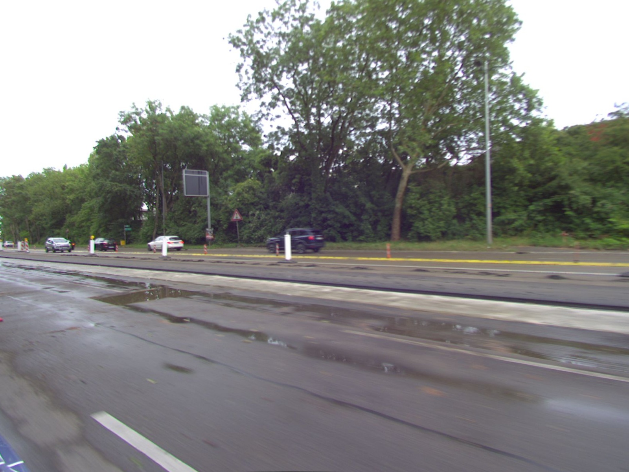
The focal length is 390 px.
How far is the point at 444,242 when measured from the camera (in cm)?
2499

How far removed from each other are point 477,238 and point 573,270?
11.6 meters

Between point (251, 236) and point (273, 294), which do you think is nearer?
point (273, 294)

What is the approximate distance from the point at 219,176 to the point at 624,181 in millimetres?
35166

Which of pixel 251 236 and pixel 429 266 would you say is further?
pixel 251 236

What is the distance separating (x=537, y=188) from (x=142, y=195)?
48.7 metres

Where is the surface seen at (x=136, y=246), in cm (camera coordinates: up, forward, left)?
(-128, 5056, 2346)

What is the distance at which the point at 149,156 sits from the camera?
47361 millimetres

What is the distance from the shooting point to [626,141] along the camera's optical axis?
2315cm

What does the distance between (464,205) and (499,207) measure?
77.8 inches

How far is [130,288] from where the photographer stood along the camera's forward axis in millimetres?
11636

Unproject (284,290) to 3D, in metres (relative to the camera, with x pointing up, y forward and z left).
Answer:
(-1.43, 10.51, 0.80)

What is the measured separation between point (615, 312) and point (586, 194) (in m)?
17.4

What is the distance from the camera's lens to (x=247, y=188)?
37398 mm

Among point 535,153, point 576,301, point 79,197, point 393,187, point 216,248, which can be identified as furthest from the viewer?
point 79,197

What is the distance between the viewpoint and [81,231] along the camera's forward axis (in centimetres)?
6453

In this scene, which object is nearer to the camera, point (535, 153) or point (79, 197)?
point (535, 153)

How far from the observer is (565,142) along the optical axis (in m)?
25.2

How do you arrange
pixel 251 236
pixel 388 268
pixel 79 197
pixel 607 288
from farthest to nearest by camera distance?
1. pixel 79 197
2. pixel 251 236
3. pixel 388 268
4. pixel 607 288

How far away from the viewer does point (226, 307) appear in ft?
133

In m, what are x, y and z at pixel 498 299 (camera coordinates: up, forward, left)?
(-1.26, 8.19, -3.72)

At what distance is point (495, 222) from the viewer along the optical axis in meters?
23.5

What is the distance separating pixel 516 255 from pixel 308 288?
43.9 feet
